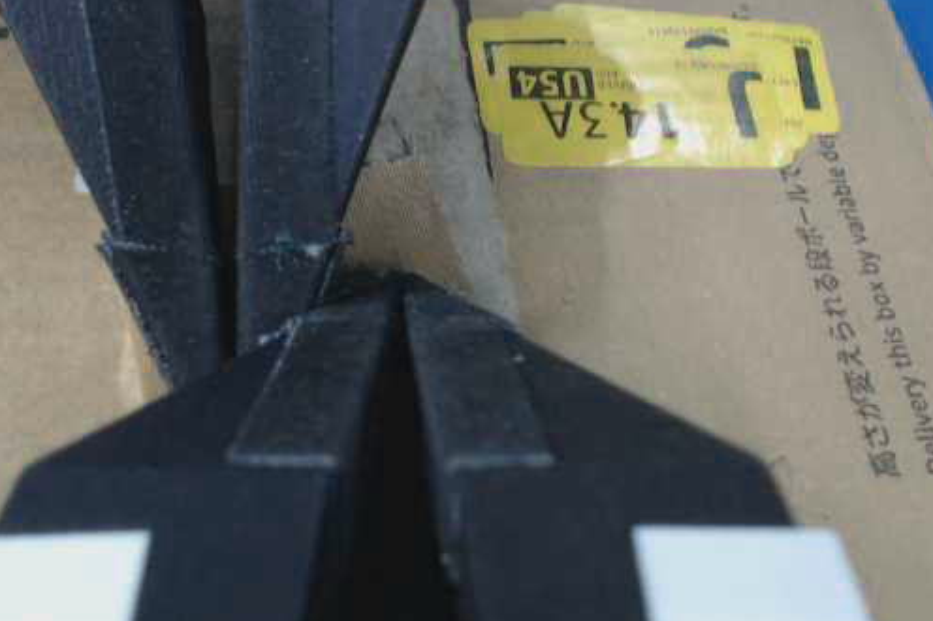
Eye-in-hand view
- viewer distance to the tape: 18 cm
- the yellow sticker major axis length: 6 cm
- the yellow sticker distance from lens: 20 cm
